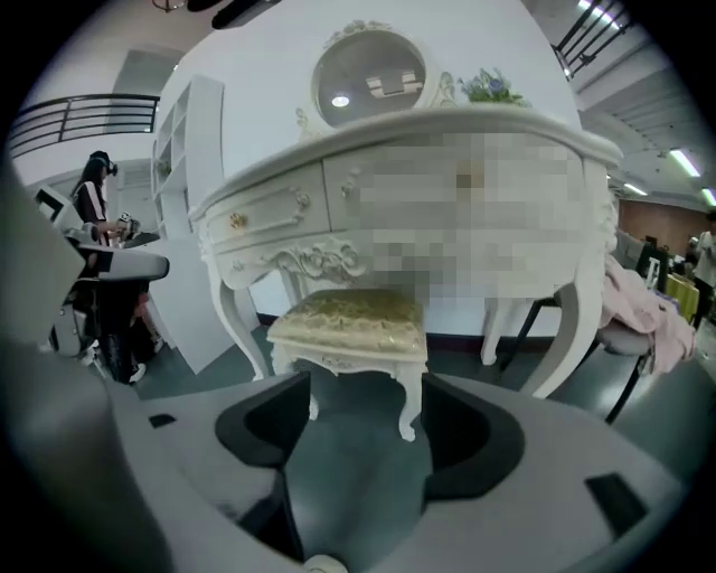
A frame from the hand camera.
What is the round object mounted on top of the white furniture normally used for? It is a mirror, normally used for looking at one's reflection.
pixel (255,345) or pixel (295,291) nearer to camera pixel (255,345)
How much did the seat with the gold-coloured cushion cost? Can't tell from the photo.
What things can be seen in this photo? In view are a white dressing table with a round mirror, a stool with a gold-coloured cushion, a plant, white shelves, a chair with pink fabric on it, railings, people, and parts of a gripper.
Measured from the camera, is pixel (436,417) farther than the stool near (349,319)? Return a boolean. false
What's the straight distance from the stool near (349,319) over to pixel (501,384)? 73.3 cm
